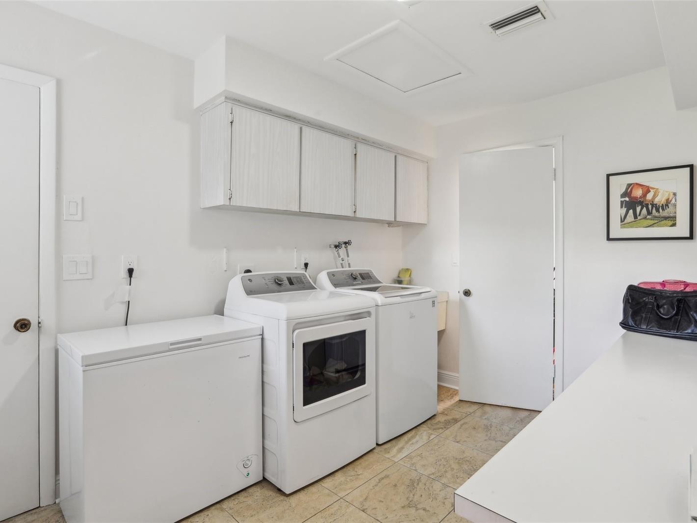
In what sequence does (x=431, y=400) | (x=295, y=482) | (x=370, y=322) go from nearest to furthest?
(x=295, y=482), (x=370, y=322), (x=431, y=400)

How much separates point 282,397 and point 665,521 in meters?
1.70

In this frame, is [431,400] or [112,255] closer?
[112,255]

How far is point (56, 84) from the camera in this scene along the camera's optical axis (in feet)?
6.82

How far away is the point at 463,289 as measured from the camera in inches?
138

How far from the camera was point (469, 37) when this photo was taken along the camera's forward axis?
2.30m

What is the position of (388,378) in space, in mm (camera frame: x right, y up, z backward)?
(272, -794, -2677)

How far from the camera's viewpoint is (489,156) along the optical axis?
3357mm

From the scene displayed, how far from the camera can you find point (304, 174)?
2779mm

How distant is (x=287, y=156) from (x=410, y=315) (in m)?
1.41

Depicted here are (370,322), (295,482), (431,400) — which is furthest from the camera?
(431,400)

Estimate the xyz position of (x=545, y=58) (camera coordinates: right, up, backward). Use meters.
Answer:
(1.29, 1.32, -2.55)

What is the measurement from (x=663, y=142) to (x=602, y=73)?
2.08ft

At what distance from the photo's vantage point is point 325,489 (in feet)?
7.12

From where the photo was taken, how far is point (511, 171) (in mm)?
3255

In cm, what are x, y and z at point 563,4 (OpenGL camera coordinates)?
(110, 131, -200)

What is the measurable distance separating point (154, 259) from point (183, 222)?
0.29m

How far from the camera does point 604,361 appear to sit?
175 cm

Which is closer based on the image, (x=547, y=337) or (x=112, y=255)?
(x=112, y=255)

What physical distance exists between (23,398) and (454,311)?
3.22m

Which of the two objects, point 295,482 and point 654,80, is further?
point 654,80

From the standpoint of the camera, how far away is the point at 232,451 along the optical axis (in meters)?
2.08

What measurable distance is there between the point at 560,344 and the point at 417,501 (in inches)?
70.0
